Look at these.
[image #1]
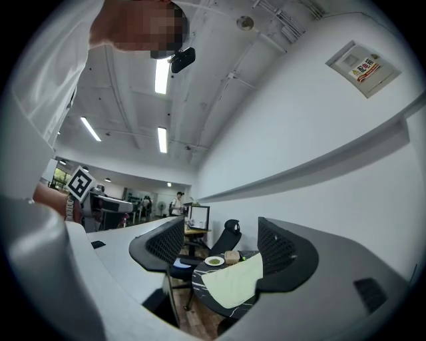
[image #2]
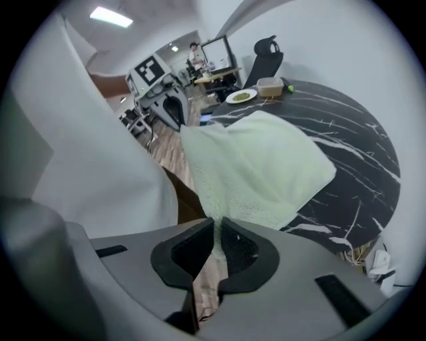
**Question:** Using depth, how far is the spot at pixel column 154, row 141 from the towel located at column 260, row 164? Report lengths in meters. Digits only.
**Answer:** 2.87

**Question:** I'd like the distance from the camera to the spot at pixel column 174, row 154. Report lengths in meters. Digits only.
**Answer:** 1.64

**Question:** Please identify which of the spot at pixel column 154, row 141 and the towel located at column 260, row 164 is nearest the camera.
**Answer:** towel located at column 260, row 164

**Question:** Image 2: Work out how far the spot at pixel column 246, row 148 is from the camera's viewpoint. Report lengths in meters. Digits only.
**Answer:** 0.25

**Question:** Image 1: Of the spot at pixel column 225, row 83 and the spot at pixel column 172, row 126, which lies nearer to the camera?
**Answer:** spot at pixel column 225, row 83

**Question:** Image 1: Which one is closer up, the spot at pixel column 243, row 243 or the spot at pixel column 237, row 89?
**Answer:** spot at pixel column 243, row 243

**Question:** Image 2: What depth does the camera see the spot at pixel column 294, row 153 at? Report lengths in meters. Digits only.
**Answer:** 0.20

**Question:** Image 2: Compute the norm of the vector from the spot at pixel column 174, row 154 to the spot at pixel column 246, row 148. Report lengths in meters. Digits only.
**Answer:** 1.62

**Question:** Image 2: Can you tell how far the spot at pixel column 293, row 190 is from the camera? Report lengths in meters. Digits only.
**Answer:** 0.16

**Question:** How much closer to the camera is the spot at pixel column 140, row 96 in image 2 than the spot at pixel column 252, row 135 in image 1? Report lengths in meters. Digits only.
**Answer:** 1.19

